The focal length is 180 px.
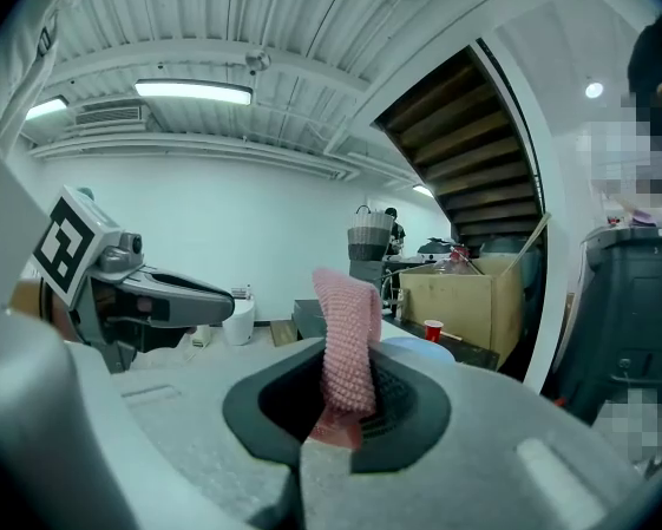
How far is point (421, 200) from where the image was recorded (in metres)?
3.730

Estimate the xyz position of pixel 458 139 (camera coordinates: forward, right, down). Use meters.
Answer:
(1.287, 1.268, -1.247)

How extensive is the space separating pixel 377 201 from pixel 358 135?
158.1 centimetres

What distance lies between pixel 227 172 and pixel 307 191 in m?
1.256

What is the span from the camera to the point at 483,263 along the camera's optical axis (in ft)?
2.932

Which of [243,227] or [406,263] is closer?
[406,263]

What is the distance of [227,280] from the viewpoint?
2.371 metres

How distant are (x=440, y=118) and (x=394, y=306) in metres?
1.809

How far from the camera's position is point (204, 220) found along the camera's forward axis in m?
2.184

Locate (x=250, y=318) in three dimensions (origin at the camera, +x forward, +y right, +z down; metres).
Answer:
(2.125, -0.999, 0.666)

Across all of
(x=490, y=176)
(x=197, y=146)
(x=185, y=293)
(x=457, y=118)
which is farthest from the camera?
(x=197, y=146)

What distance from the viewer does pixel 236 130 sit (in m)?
2.062

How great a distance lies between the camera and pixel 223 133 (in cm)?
211.3

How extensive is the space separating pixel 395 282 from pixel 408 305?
0.407 m

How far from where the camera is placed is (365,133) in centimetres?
179.5

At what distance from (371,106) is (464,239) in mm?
2340

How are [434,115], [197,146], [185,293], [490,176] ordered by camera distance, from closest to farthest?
1. [185,293]
2. [434,115]
3. [490,176]
4. [197,146]

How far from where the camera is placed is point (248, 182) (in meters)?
2.371

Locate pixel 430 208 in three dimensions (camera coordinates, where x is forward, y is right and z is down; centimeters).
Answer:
(384.7, 241.6, -136.9)

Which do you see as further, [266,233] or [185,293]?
[266,233]

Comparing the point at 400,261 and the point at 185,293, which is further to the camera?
the point at 400,261

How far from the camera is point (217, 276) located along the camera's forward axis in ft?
7.595

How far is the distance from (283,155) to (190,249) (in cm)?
182.9
